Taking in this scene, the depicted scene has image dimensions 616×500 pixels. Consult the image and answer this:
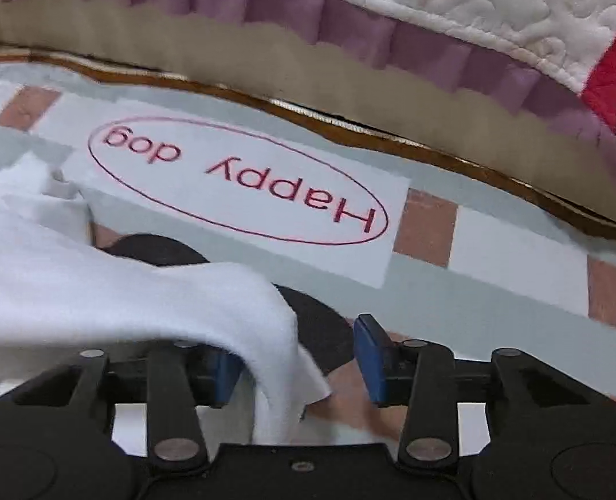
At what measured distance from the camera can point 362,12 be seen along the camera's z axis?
0.919ft

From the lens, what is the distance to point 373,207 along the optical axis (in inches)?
13.09

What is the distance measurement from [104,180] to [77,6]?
8.61 inches

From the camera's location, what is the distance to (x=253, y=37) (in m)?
0.33

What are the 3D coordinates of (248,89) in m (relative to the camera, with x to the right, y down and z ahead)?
(-0.057, -0.154, 0.387)

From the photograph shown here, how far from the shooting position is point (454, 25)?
263mm

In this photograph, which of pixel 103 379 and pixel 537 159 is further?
pixel 537 159

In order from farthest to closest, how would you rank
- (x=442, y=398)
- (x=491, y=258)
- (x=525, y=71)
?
1. (x=491, y=258)
2. (x=525, y=71)
3. (x=442, y=398)

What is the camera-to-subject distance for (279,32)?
1.054 feet

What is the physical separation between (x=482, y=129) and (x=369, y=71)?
0.11 metres

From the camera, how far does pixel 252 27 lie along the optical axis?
324 millimetres

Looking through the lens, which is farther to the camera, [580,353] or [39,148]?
[39,148]

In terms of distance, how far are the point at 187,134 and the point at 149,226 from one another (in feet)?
0.33

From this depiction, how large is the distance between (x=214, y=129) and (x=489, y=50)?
0.792 feet

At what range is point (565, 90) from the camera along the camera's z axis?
0.26 meters

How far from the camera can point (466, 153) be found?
363mm

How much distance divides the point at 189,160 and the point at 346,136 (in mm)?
140

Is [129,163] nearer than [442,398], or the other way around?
[442,398]

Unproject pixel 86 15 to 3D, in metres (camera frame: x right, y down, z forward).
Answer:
(-0.239, -0.250, 0.364)

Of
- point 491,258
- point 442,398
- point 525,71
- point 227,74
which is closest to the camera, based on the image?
point 442,398

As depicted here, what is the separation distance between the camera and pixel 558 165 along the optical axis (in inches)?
12.89

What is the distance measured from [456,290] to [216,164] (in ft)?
0.70

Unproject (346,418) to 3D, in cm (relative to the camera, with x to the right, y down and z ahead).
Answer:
(2.4, 10.3, 24.6)
